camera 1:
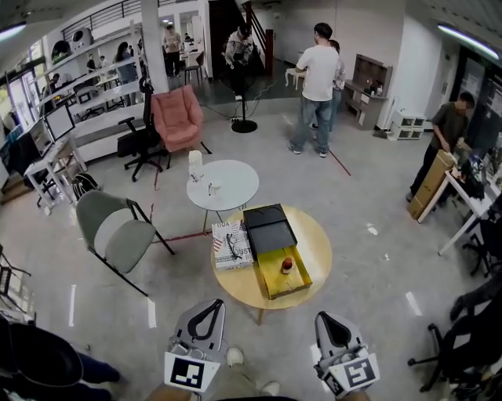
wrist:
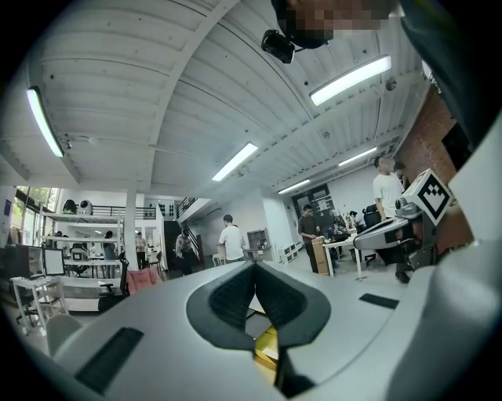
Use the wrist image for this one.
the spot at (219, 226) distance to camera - 545cm
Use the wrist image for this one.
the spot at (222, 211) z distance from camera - 537cm
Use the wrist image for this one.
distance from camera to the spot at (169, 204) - 618cm
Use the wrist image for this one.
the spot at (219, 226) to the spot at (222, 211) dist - 74cm
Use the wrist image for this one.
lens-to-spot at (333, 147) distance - 268cm
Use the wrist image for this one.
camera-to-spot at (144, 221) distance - 548cm
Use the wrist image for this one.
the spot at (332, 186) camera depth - 463cm
